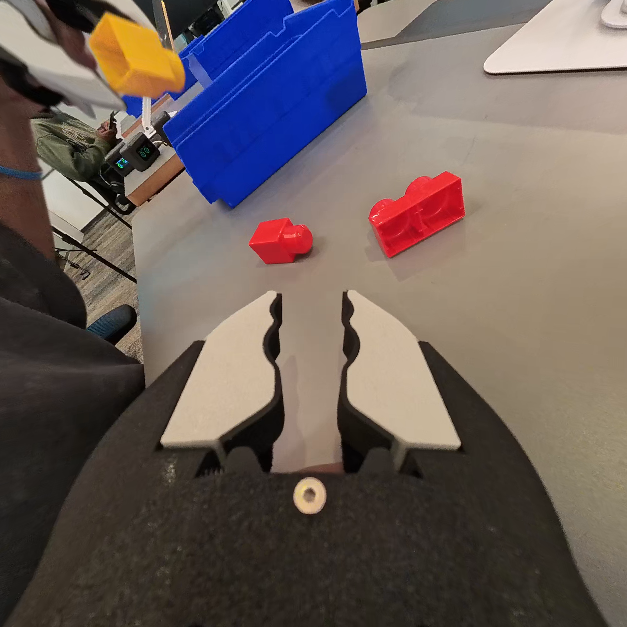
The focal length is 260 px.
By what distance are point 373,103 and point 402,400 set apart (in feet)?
1.432

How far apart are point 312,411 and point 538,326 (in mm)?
141

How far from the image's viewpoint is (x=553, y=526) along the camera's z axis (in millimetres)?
49

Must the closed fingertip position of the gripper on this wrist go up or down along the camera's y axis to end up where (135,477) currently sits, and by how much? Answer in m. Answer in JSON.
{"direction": "down", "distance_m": 0.044}

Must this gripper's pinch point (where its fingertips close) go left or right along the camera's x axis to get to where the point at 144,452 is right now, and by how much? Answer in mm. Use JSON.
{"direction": "left", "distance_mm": 37}

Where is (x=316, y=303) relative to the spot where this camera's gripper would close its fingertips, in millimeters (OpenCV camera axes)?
(3, 1, 82)

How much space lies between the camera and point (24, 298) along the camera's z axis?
28.7cm

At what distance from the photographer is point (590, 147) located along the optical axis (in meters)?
0.183

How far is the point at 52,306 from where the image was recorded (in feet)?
1.069

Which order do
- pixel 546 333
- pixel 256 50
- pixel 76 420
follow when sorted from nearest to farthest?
1. pixel 546 333
2. pixel 76 420
3. pixel 256 50

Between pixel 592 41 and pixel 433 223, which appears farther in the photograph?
pixel 592 41

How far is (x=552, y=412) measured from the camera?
123 mm

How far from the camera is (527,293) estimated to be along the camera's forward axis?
0.507 feet

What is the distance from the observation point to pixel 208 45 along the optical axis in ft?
2.191

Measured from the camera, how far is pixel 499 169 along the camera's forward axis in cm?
20.9

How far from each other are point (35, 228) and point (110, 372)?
0.228 m

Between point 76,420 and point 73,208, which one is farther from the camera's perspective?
point 73,208

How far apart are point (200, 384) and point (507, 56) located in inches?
16.54

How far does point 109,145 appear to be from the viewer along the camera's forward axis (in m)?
1.775

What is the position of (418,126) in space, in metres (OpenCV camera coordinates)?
(0.116, -0.206, 0.289)

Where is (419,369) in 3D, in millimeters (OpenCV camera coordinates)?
(33, 17, 82)

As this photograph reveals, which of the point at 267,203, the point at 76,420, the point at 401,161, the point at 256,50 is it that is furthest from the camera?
the point at 256,50

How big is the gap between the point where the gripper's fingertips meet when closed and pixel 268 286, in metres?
0.134

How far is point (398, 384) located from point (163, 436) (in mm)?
63

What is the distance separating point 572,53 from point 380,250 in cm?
24.6

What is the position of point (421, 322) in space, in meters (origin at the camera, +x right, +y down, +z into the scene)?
(0.072, 0.006, 0.175)

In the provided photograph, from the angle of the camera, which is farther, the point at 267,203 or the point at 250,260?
the point at 267,203
